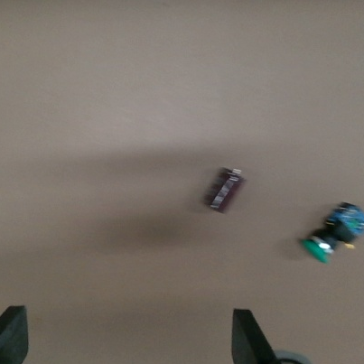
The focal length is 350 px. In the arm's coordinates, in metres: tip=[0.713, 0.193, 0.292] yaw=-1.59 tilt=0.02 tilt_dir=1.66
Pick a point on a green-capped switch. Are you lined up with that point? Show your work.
Green-capped switch: pixel (330, 232)
Going straight down, the gripper lands at: (150, 207)
Error right in the picture ≈ 0.226 m
Error up in the picture ≈ -0.031 m
Picture right, in the arm's axes = (cos(yaw), sin(yaw)) = (cos(-1.59), sin(-1.59)) = (-0.019, -1.000)
Picture up, in the arm's axes = (-sin(yaw), cos(yaw)) = (1.000, -0.019)
Move = error right · picture right + error up · picture up = 0.226 · (-0.019, -1.000) + (-0.031) · (1.000, -0.019) = (-0.035, -0.225) m
Target = tip + move = (0.713, 0.193) + (-0.035, -0.225) = (0.678, -0.032) m
Length of the move = √((-0.035)² + (-0.225)²) = 0.228 m
Lined up (within 0.02 m)? 0.228 ≥ 0.02, so no
